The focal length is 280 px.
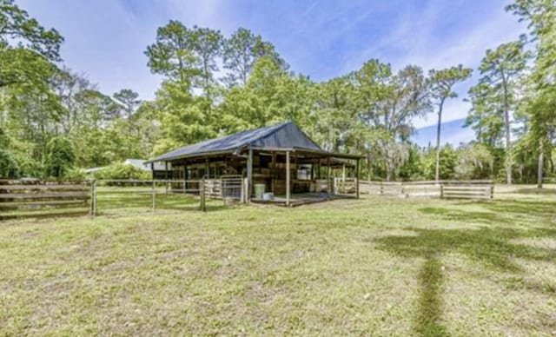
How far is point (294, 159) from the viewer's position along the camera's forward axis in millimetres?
15695

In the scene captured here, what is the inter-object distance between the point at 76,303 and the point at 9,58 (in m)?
13.9

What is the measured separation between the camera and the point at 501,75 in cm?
2539

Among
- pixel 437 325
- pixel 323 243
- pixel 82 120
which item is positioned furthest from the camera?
pixel 82 120

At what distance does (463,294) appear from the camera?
292 cm

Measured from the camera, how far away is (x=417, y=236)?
5.55 m

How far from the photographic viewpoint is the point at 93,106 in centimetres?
3381

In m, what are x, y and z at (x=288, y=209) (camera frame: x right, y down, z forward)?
(0.37, 1.40, 9.54)

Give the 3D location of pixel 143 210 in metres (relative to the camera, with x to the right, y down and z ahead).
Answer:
(-4.29, 1.35, 8.97)

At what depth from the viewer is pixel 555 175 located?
1293 inches

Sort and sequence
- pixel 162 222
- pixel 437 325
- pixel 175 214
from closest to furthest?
pixel 437 325 → pixel 162 222 → pixel 175 214

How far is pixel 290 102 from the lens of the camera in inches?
981

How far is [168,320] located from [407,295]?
2.30 metres

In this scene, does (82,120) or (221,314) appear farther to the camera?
(82,120)

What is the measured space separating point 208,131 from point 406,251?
2077 cm

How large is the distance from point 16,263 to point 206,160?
12099 mm

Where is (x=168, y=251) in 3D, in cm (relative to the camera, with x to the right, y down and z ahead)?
(-171, 130, 441)

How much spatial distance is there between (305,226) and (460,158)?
30758 mm

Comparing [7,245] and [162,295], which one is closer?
[162,295]

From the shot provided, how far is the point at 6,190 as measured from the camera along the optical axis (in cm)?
700

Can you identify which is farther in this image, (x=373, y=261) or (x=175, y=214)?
(x=175, y=214)

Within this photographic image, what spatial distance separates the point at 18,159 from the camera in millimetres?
13055

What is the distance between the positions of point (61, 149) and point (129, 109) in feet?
106
